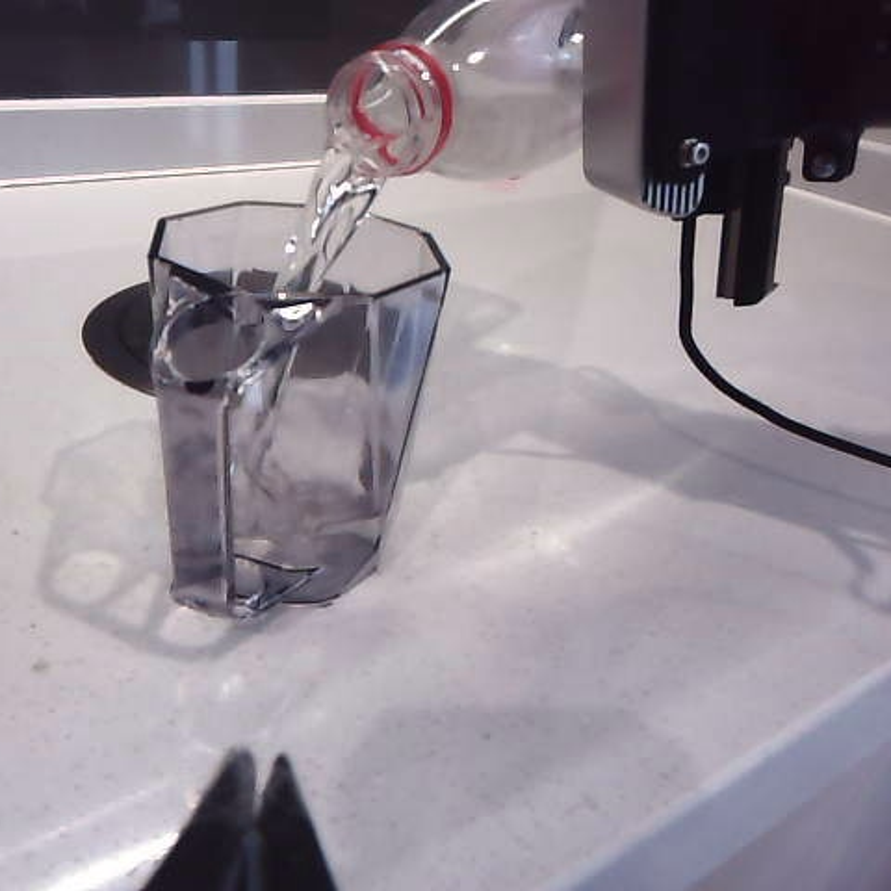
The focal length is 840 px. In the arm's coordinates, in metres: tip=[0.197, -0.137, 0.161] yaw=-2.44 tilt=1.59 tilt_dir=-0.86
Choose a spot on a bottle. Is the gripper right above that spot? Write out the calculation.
Bottle: at (502, 91)
Going straight down, the gripper lands: below the picture
Gap right in the picture ≈ 0.048 m
Gap up in the picture ≈ 0.186 m
Picture right, in the arm's axes = (cos(yaw), sin(yaw)) = (cos(-2.44), sin(-2.44)) = (-0.764, -0.645)
Picture up, in the arm's axes = (-sin(yaw), cos(yaw)) = (0.645, -0.764)
Move = gap right × picture right + gap up × picture up = 0.048 × (-0.764, -0.645) + 0.186 × (0.645, -0.764) = (0.083, -0.173) m
Target = tip + move = (0.197, -0.137) + (0.083, -0.173) = (0.280, -0.310) m
Distance to move = √(0.083² + (-0.173)²) = 0.192 m
Lined up (within 0.02 m)? 0.192 ≥ 0.02, so no
